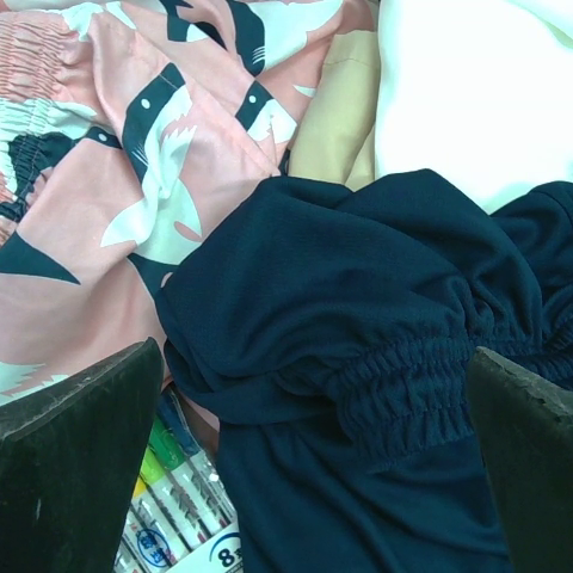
how far ahead along the gripper direction is the pink patterned garment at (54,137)
Reply in plain English.
Answer: 13.1 cm ahead.
In the direction the gripper is pointing, how far off is the white cloth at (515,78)? Reply in plain English.
Answer: 20.2 cm.
Where's the white cloth relative to the claw, left or right? Reply in plain English.
Answer: Confirmed: right.
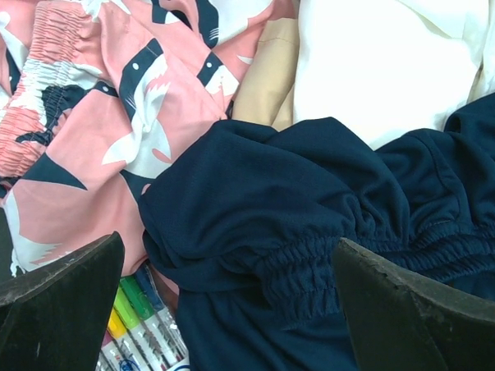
how far ahead along the gripper direction is the white cloth at (402,57)
Reply in plain English.
Answer: 19.2 cm ahead.
In the direction the gripper is pointing, how far off is the pink patterned garment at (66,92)? Reply in plain English.
Answer: 13.2 cm.
Where's the pink patterned garment relative to the claw, left or right? Reply in plain English.
Answer: Confirmed: left.
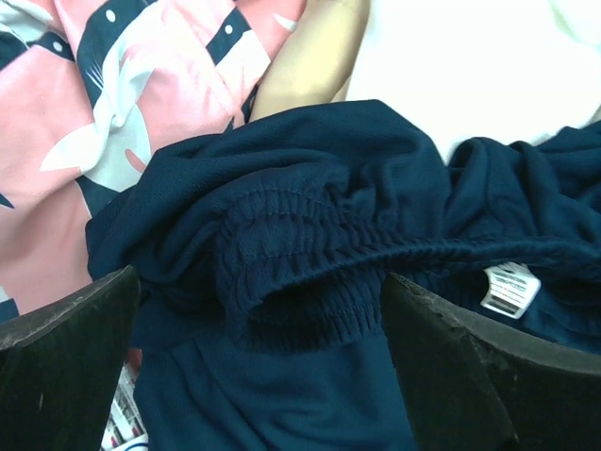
how far ahead along the gripper direction is the white cloth at (504,69)
Reply in plain English.
Answer: 13.0 cm ahead.
In the direction the gripper is pointing, how far off is the pink patterned garment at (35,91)? Reply in plain English.
Answer: 7.3 cm.
Where's the white cloth at (504,69) relative to the claw, left or right? Reply in plain English.
Answer: Confirmed: right.
